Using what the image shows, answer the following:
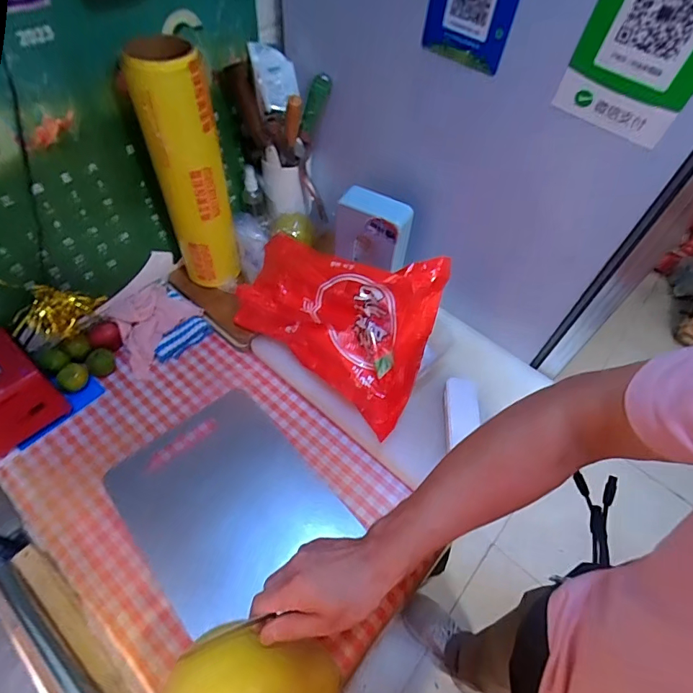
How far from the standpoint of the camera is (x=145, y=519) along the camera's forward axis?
569mm

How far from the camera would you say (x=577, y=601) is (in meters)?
0.425

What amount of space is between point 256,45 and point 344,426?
0.622 m

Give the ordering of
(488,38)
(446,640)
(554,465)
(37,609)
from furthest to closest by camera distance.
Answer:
(446,640) > (37,609) > (488,38) > (554,465)

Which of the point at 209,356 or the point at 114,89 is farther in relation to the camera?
the point at 209,356

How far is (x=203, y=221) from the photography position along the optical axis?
2.205ft

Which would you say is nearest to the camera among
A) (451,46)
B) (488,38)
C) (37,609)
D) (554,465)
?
(554,465)

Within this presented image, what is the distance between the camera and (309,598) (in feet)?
1.243

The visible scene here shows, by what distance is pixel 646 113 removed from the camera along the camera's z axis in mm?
433

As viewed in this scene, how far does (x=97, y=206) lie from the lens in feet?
2.131

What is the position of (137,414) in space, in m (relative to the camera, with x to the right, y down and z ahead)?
(-0.328, 0.107, 0.664)

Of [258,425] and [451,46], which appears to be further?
[258,425]

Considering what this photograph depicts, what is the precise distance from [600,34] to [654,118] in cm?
10.0

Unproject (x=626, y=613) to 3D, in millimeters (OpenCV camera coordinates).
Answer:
(233, 222, 353)

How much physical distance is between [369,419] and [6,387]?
1.594 ft

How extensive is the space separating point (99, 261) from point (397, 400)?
527 millimetres

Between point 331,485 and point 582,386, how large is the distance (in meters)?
0.369

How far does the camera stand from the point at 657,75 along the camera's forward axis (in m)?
0.412

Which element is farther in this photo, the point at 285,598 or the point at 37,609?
the point at 37,609

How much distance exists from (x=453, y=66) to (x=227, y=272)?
0.483 metres

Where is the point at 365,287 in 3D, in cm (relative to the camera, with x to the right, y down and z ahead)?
(2.6, -7.8, 56.7)

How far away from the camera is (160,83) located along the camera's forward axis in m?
0.512

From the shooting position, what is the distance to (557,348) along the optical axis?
68.5cm
